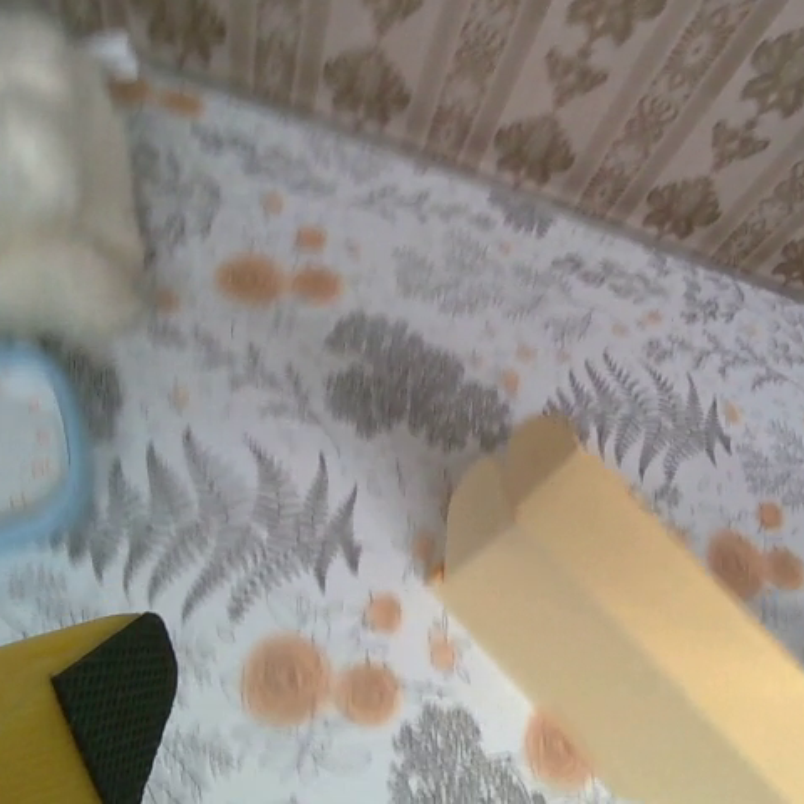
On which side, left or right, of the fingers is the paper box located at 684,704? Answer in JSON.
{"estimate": "right"}

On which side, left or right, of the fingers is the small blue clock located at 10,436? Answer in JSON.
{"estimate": "left"}

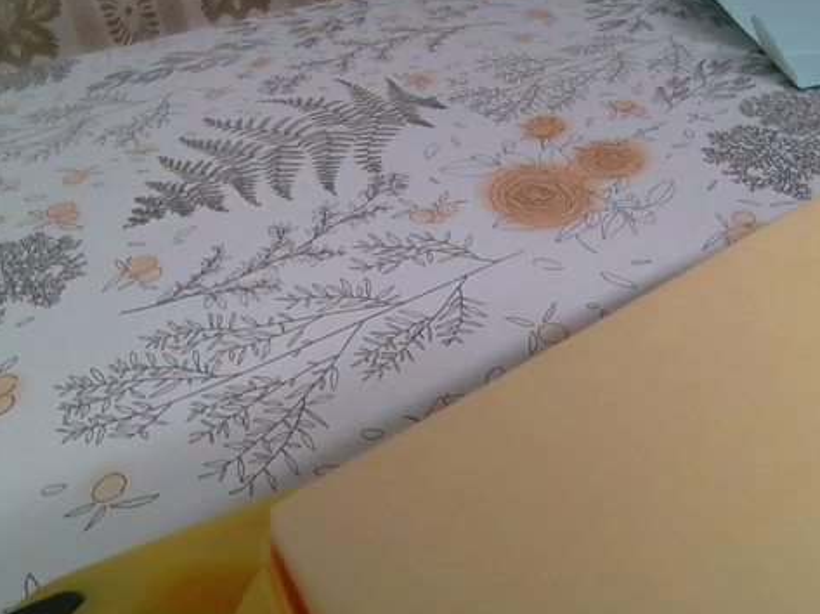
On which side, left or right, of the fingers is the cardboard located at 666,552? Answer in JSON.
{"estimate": "right"}

